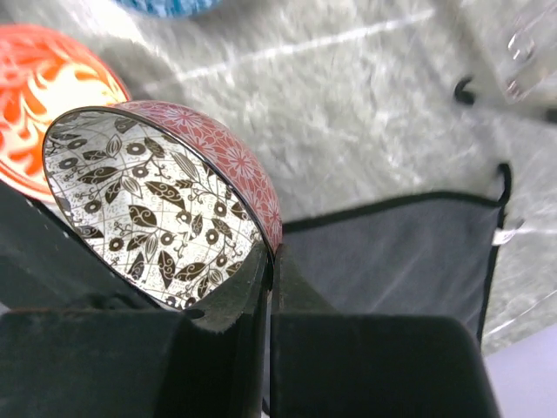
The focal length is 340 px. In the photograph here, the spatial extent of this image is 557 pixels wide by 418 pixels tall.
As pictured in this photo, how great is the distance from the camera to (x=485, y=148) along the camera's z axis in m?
0.310

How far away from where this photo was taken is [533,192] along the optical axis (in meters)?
0.332

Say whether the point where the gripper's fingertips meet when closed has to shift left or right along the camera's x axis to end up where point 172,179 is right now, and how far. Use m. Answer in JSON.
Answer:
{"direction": "left", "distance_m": 0.054}

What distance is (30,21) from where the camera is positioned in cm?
24.9

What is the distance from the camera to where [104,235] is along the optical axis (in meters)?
0.182

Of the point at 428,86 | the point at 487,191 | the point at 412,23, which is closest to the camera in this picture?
the point at 412,23

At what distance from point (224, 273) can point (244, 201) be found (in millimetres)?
79

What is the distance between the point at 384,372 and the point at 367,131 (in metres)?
0.287

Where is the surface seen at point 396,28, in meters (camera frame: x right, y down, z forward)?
(0.086, -0.139, 0.264)

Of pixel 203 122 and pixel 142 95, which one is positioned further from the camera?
pixel 142 95

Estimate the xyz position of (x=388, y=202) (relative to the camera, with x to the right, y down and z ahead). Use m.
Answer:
(0.098, -0.004, 0.326)

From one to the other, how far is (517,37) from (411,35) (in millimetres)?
87

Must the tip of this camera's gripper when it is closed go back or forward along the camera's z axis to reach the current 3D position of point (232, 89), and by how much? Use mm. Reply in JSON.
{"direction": "forward", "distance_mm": 128}

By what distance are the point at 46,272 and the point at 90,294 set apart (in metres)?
0.046

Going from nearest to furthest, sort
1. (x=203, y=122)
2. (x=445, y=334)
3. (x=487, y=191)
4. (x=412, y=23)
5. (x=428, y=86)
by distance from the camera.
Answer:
(x=445, y=334) → (x=203, y=122) → (x=412, y=23) → (x=428, y=86) → (x=487, y=191)

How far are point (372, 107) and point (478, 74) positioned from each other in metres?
0.090

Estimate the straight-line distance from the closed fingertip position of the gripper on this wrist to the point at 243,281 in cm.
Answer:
5.3

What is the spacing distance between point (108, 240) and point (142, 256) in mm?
20

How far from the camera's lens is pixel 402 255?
349 millimetres

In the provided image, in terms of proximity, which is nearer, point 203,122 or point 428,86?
point 203,122

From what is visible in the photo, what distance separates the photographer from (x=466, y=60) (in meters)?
0.276

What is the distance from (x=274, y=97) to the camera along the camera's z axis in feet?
0.925

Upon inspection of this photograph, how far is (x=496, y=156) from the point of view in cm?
31.4

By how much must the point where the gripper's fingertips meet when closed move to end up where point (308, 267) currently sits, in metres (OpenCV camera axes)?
(0.029, 0.043, 0.201)

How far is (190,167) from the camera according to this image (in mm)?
174

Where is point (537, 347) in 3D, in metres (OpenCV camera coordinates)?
(0.315, 0.176, 0.423)

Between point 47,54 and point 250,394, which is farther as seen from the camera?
point 47,54
